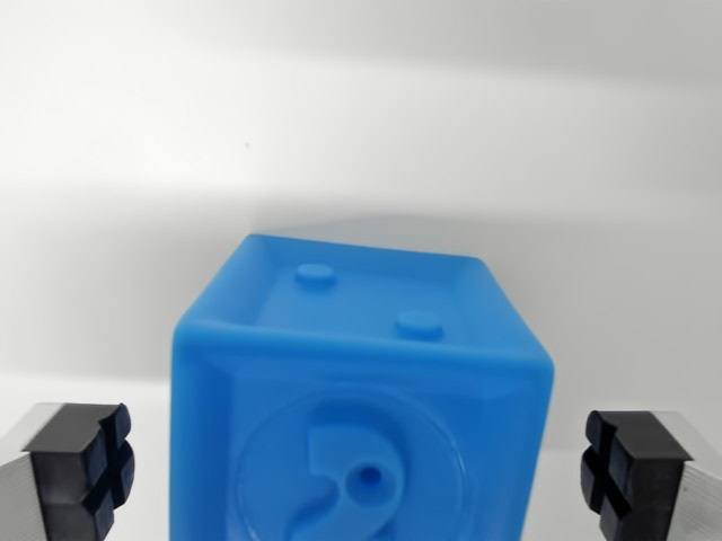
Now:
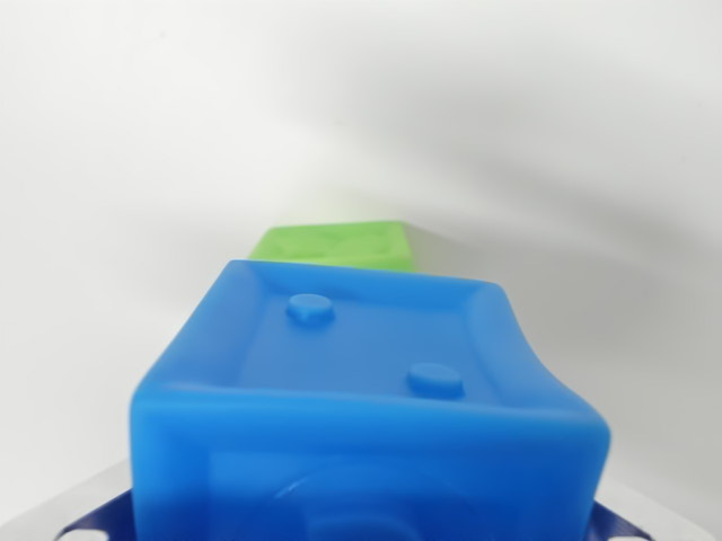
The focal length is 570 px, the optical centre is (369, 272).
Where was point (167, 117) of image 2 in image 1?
out of view
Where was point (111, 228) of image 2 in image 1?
out of view
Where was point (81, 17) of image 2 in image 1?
out of view
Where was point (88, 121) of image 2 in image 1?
out of view
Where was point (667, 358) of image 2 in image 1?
out of view
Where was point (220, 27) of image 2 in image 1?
out of view
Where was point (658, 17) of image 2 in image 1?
out of view
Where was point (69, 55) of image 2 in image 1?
out of view
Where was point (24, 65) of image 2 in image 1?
out of view
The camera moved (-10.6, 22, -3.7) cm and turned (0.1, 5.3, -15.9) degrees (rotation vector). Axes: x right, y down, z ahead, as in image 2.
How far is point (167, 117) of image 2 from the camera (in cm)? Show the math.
Same point in image 1: out of view, so can't triangulate
Estimated depth: about 21.5 cm
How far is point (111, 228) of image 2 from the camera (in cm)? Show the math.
Same point in image 1: out of view, so can't triangulate
Estimated depth: about 22.8 cm
